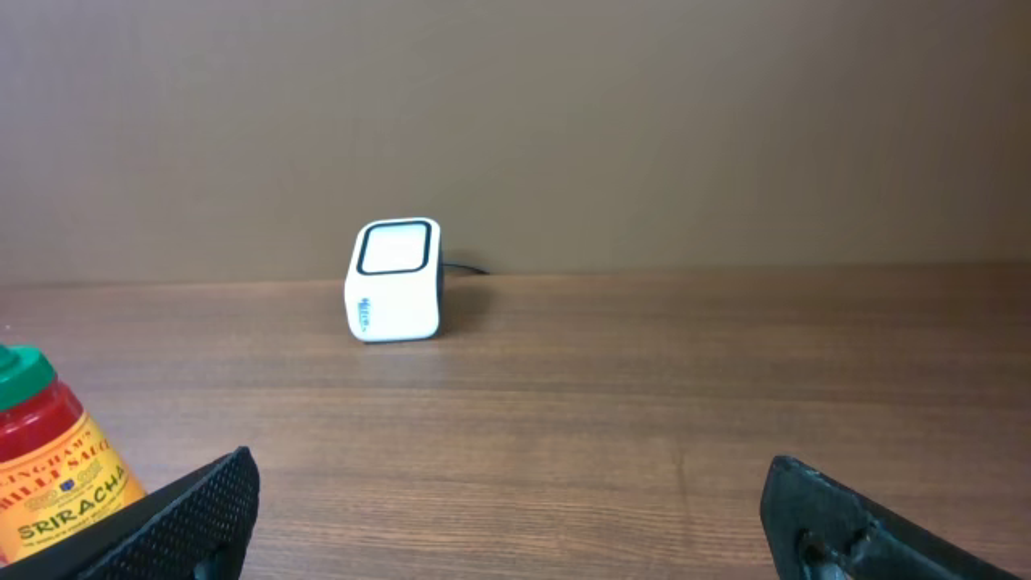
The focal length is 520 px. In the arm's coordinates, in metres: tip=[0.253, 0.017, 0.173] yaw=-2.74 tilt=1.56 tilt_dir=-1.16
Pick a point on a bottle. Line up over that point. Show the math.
Bottle: pixel (70, 484)
Where the gripper would land: below the image
Error right in the image: about -0.200 m
Error up in the image: about 0.095 m
Image right, in the arm's axes = (cos(yaw), sin(yaw)) = (cos(-2.74), sin(-2.74)) = (-0.920, -0.391)
Image up, in the arm's axes = (-sin(yaw), cos(yaw)) = (0.391, -0.920)
Move = error right * image right + error up * image up = -0.200 * (-0.920, -0.391) + 0.095 * (0.391, -0.920) = (0.221, -0.009) m
Target = tip + move = (0.253, 0.017) + (0.221, -0.009) = (0.474, 0.008) m
Distance to move = sqrt(0.221^2 + (-0.009)^2) = 0.221 m
Lined up already (within 0.02 m)? 0.221 >= 0.02, so no
